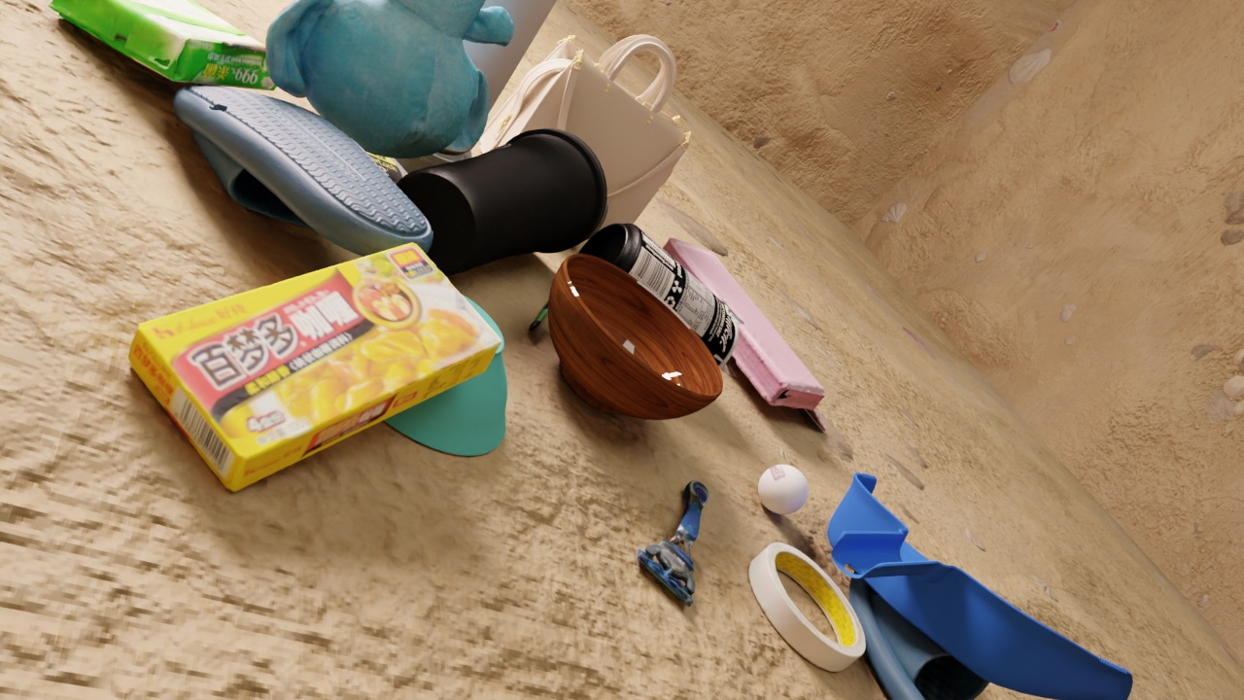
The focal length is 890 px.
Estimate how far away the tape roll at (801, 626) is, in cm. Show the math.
Edges: (762, 551), (850, 665)
Physical size parallel to the image plane ≈ 10.0 cm
Size in the image = √((850 - 762)² + (665 - 551)²) = 144 px
Distance = focal length × physical size / size in the image = 890 × 10.0 / 144 = 61.8 cm
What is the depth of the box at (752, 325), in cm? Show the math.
Edges: (667, 239), (824, 431)
Physical size parallel to the image plane ≈ 27.7 cm
Size in the image = √((824 - 667)² + (431 - 239)²) = 248 px
Distance = focal length × physical size / size in the image = 890 × 27.7 / 248 = 99.4 cm
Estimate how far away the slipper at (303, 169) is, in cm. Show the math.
Edges: (178, 116), (429, 223)
Physical size parallel to the image plane ≈ 16.1 cm
Size in the image = √((429 - 178)² + (223 - 116)²) = 273 px
Distance = focal length × physical size / size in the image = 890 × 16.1 / 273 = 52.5 cm
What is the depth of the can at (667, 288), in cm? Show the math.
Edges: (598, 231), (735, 340)
Physical size parallel to the image plane ≈ 15.1 cm
Size in the image = √((735 - 598)² + (340 - 231)²) = 175 px
Distance = focal length × physical size / size in the image = 890 × 15.1 / 175 = 76.8 cm
